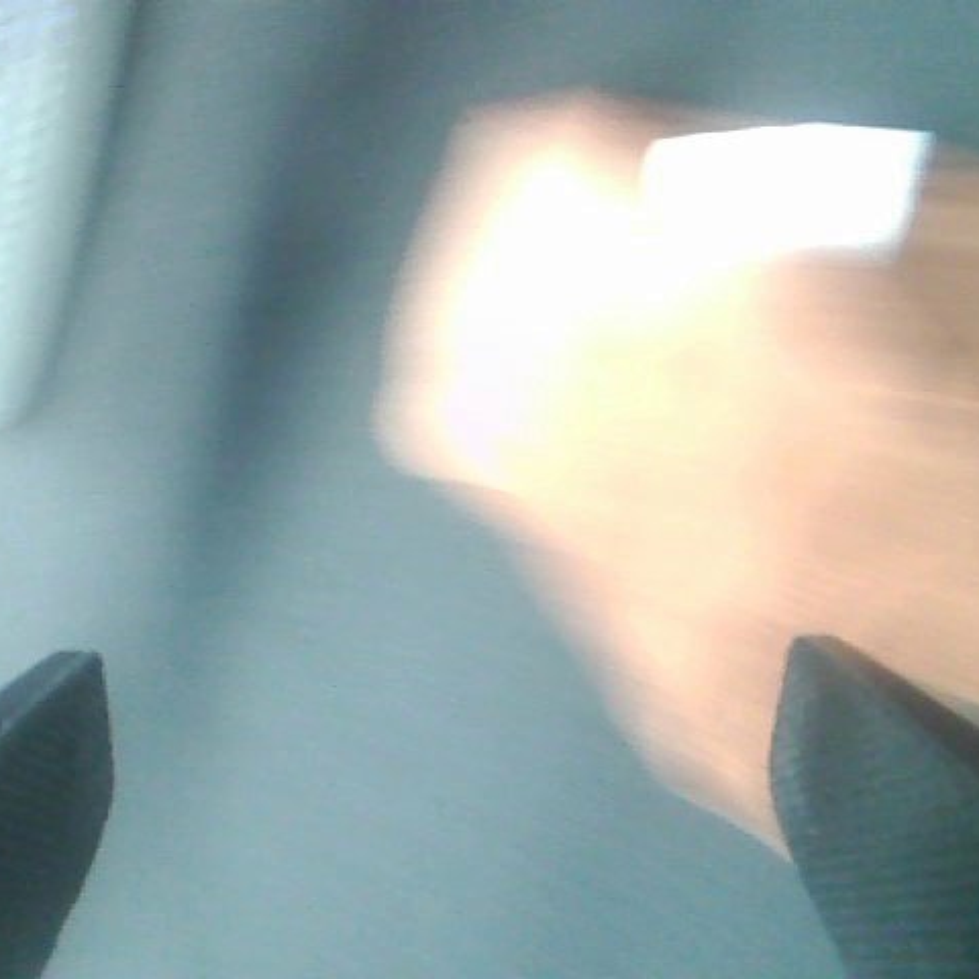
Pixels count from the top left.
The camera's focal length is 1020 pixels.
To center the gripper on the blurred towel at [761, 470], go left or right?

right

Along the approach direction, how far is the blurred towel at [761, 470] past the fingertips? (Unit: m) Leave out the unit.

0.124

